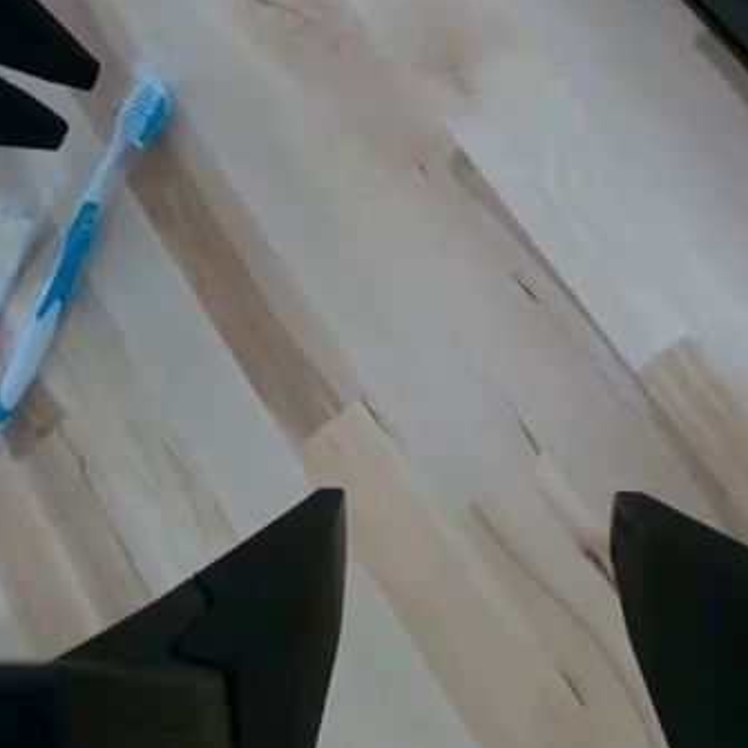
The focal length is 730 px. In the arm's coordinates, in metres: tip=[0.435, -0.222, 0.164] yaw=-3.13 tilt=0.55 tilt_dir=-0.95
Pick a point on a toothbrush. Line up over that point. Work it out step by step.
Toothbrush: pixel (146, 106)
Going straight down, the gripper lands at: (590, 479)
Offset right in the image ≈ -0.193 m
Offset up in the image ≈ 0.168 m
Image right, in the arm's axes = (cos(yaw), sin(yaw)) = (cos(-3.13), sin(-3.13)) = (-1.000, -0.012)
Image up, in the arm's axes = (-sin(yaw), cos(yaw)) = (0.012, -1.000)
Move = offset right × image right + offset up × image up = -0.193 × (-1.000, -0.012) + 0.168 × (0.012, -1.000) = (0.195, -0.166) m
Goal = tip + move = (0.435, -0.222) + (0.195, -0.166) = (0.630, -0.388) m
Length of the move = √(0.195² + (-0.166)²) = 0.256 m
Lined up before the move (within 0.02 m)? 0.256 ≥ 0.02, so no
